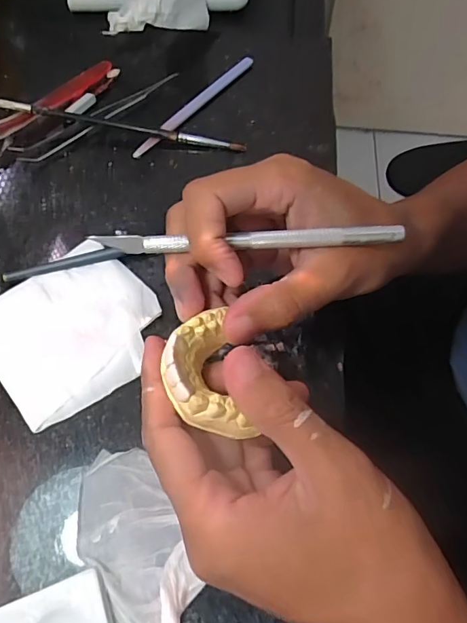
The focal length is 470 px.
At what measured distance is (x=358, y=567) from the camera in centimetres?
16.2

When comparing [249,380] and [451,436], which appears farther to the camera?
[451,436]

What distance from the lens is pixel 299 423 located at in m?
0.171

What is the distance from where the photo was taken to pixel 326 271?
20.8cm

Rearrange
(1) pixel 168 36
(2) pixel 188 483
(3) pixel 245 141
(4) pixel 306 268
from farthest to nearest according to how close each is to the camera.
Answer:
(1) pixel 168 36, (3) pixel 245 141, (4) pixel 306 268, (2) pixel 188 483

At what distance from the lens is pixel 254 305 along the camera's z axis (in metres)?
0.201

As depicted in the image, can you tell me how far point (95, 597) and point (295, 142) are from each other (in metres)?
0.307

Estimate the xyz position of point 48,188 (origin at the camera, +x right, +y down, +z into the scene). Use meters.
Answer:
(-0.132, -0.088, 0.325)

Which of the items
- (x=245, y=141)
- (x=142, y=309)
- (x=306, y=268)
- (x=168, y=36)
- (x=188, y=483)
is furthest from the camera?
(x=168, y=36)

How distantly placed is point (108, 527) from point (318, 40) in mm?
415

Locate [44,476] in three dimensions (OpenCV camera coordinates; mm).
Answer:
(-96, 84, 243)

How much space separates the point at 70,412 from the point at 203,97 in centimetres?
25.9

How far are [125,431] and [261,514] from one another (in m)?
0.109

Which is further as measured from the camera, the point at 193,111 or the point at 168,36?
the point at 168,36

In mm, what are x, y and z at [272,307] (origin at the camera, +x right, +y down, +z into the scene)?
(16, -2, 201)

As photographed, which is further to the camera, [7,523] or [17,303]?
[17,303]

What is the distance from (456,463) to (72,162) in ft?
1.342

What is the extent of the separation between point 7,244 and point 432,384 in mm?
399

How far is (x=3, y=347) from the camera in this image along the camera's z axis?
270mm

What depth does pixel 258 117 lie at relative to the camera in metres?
0.364

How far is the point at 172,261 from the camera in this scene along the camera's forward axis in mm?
212

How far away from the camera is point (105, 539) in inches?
9.16

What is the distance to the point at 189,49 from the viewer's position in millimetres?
431
